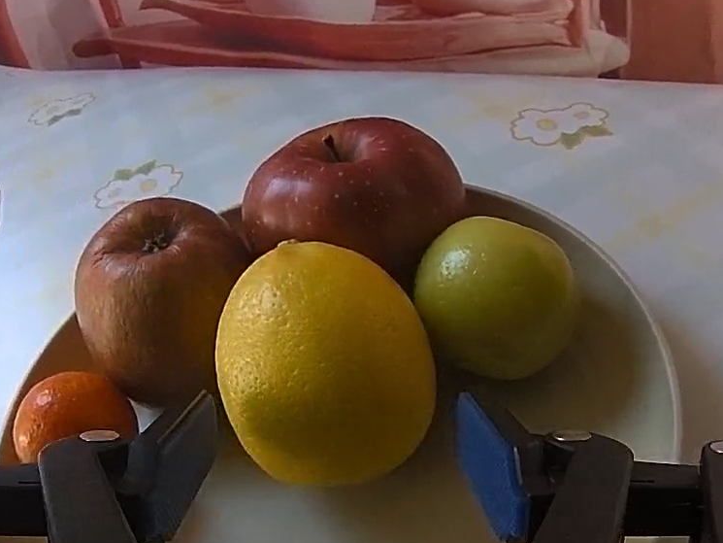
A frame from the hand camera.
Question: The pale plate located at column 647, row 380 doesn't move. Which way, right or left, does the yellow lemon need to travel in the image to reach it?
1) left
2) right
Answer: 2)

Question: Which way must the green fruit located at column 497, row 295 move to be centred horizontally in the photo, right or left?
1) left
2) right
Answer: 1)

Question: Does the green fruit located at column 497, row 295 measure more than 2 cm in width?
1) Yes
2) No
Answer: 1)

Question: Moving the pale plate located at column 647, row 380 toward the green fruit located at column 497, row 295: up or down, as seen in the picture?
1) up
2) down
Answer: 1)

